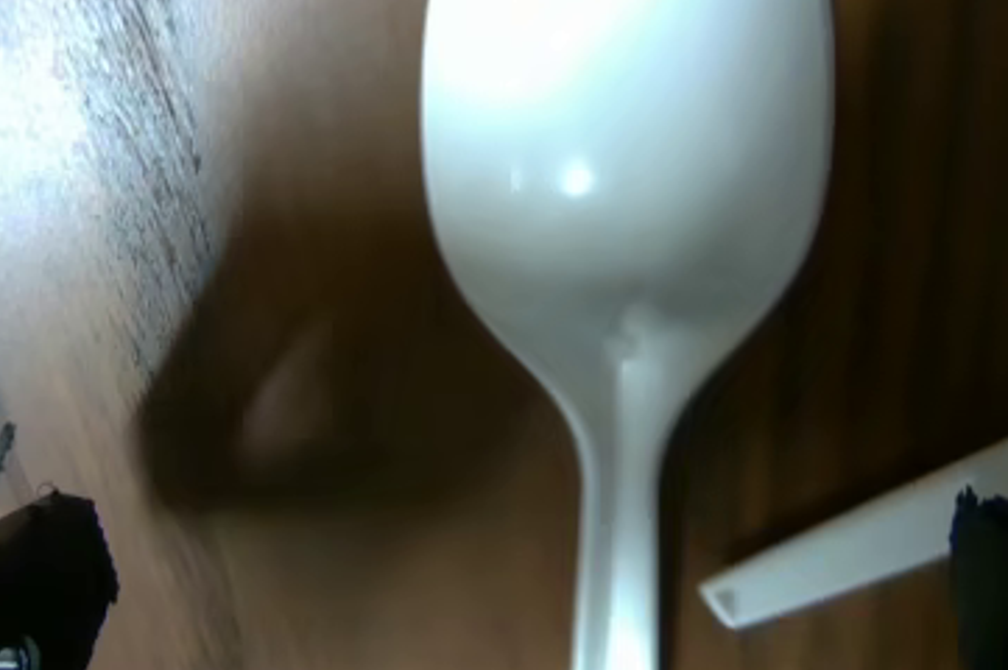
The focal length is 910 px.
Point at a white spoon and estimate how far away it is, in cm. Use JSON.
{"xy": [626, 26], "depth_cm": 8.2}
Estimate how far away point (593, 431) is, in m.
0.101
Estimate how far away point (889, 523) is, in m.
0.106
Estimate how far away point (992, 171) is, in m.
0.089
